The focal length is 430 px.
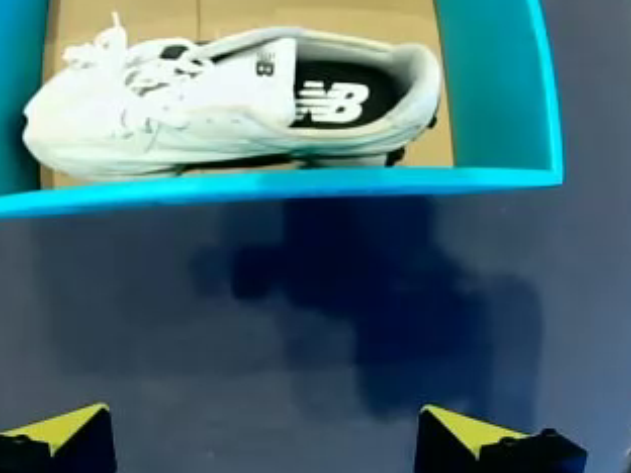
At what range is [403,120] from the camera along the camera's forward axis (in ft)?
0.761

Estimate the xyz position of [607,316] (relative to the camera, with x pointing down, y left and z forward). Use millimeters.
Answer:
(82, -330, 389)

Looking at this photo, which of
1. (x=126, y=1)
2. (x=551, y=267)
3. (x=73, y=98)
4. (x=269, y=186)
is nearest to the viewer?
(x=269, y=186)

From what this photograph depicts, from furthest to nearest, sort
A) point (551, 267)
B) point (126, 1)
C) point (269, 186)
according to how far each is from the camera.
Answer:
point (551, 267)
point (126, 1)
point (269, 186)

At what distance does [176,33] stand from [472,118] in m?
0.249

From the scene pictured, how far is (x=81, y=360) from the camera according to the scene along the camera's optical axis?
323mm

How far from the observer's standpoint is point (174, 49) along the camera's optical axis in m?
0.241

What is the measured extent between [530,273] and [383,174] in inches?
9.84

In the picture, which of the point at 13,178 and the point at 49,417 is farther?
the point at 49,417

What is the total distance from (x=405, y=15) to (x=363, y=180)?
0.740 ft

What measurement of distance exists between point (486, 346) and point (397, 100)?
0.237 metres

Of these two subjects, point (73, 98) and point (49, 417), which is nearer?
point (73, 98)

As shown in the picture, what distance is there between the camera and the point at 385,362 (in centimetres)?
35.7

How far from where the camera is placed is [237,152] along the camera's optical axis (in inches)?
9.41

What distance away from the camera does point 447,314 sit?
36.1cm

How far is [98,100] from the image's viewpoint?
0.239 m

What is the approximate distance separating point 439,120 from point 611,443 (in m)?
0.464

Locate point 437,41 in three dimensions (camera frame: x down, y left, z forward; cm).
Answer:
(-17.4, -11.3, 34.3)

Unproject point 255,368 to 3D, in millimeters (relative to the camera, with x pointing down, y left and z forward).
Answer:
(111, 49, 343)

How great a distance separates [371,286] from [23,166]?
0.993ft

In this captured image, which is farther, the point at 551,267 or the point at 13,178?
the point at 551,267

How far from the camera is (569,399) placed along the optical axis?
38.9 centimetres

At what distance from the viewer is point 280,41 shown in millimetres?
224
